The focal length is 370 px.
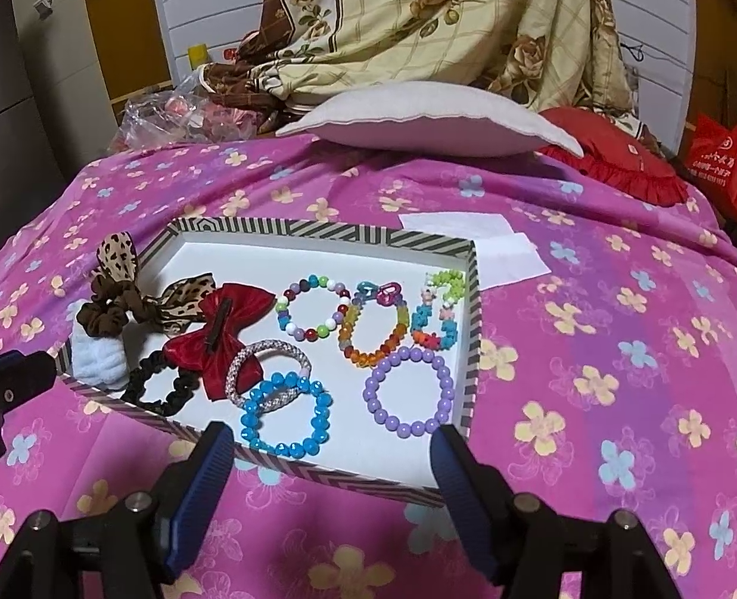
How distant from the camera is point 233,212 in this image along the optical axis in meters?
0.43

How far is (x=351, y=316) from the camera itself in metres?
0.30

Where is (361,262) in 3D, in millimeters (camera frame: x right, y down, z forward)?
(-7, -36, 356)

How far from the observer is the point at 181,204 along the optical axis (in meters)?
0.44

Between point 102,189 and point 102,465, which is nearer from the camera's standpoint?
point 102,465

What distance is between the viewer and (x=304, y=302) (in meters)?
0.32

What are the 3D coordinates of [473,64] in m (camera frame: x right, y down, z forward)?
(0.259, -0.554, 0.703)

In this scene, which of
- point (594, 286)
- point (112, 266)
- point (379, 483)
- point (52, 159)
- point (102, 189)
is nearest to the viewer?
point (379, 483)

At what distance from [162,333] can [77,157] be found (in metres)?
1.71

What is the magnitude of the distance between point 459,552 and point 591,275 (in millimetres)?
318

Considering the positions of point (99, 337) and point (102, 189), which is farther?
point (102, 189)

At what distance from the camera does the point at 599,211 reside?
0.43 metres

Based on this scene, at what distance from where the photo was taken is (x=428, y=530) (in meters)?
0.18

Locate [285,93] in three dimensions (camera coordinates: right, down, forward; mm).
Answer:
(-182, -499, 759)

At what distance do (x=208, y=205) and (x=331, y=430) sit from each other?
0.38 meters

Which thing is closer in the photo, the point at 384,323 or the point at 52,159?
the point at 384,323

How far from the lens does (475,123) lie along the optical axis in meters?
0.44

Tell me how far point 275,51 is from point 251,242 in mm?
791

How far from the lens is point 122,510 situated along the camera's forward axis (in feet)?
0.20

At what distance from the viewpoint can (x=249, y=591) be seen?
14.9 centimetres

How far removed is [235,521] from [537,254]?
0.37m

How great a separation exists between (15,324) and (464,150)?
2.199 ft

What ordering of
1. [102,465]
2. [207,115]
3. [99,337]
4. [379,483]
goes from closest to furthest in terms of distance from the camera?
[379,483]
[102,465]
[99,337]
[207,115]
